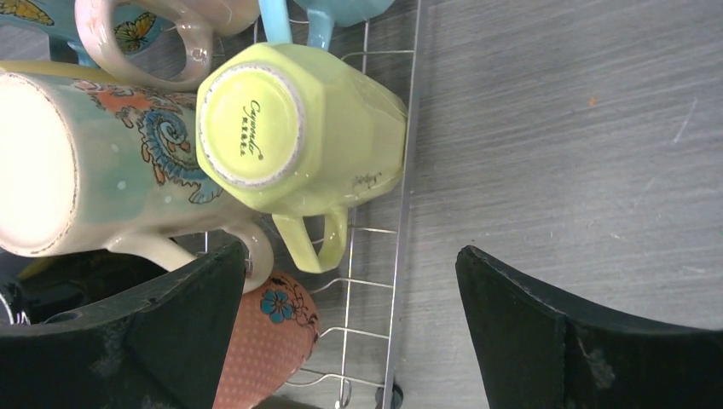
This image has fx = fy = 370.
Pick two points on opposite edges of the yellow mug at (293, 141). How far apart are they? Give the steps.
Physical size: about 7.3 cm
Edge pixels: (247, 206), (348, 65)
Size in pixels = sqrt((348 - 247)^2 + (206 - 65)^2) = 173 px
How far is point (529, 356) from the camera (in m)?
0.089
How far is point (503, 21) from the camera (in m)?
0.251
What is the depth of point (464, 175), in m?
0.274
